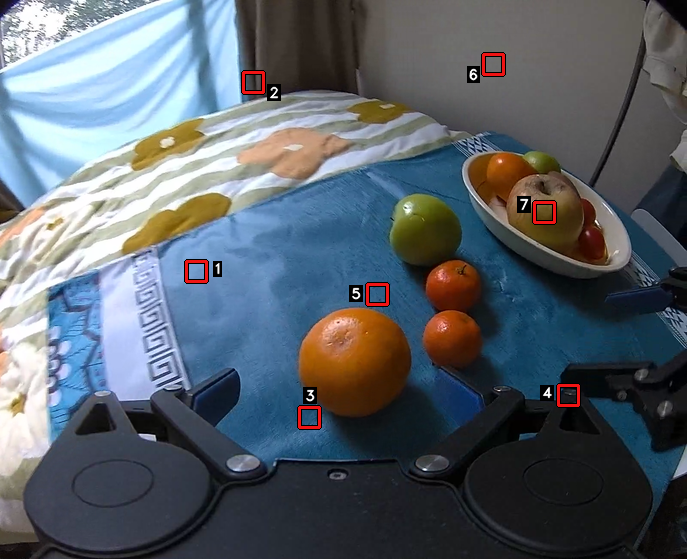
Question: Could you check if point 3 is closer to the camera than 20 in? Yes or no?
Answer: yes

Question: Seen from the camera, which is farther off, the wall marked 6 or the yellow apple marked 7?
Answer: the wall

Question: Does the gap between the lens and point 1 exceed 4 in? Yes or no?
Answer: yes

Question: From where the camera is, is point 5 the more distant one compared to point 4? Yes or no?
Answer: yes

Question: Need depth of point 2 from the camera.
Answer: 46.5 in

